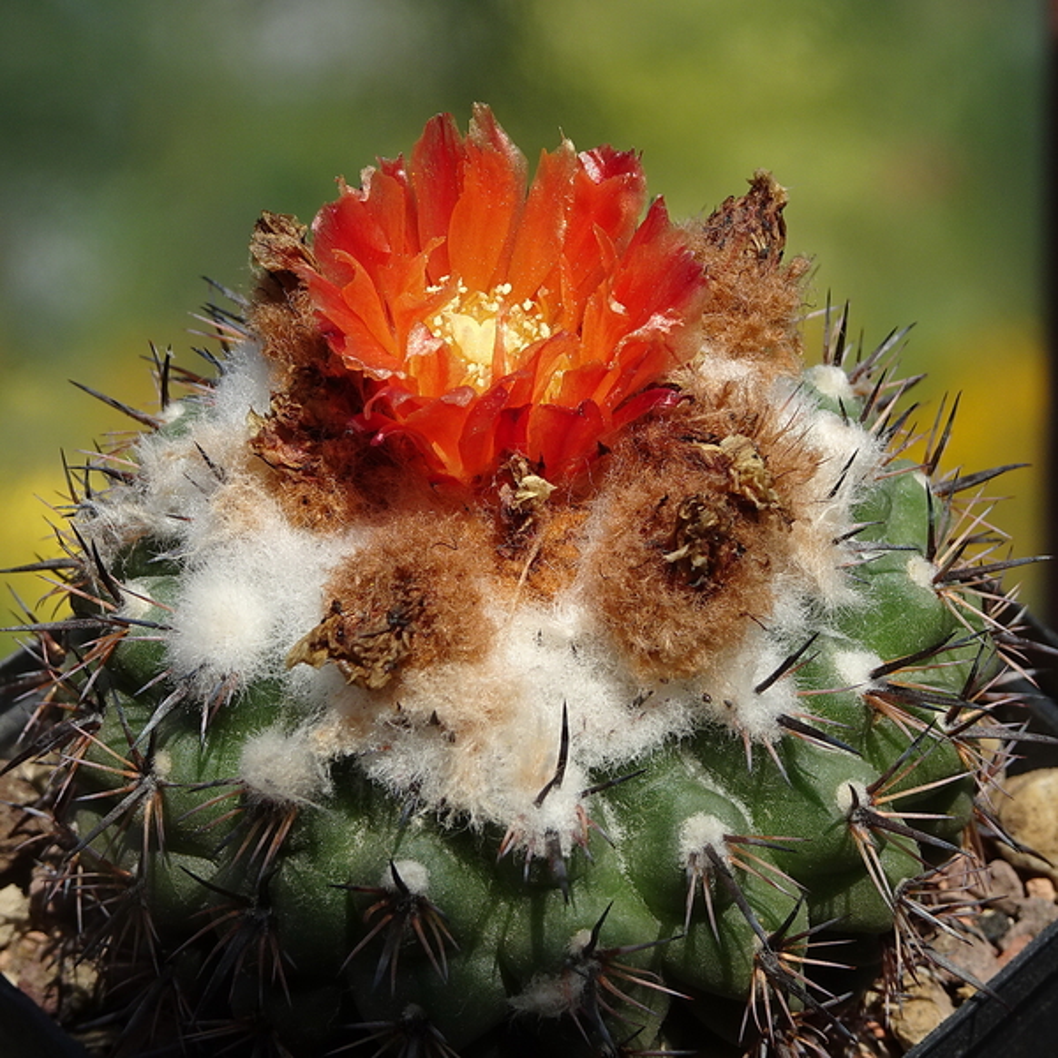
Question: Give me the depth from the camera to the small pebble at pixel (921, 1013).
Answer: 143 mm

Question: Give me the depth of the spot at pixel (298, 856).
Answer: 118 mm

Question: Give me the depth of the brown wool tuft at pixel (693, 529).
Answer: 116 mm

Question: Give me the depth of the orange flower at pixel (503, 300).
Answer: 132 mm

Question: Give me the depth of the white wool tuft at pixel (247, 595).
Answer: 121 mm

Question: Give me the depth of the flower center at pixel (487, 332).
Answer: 130 mm

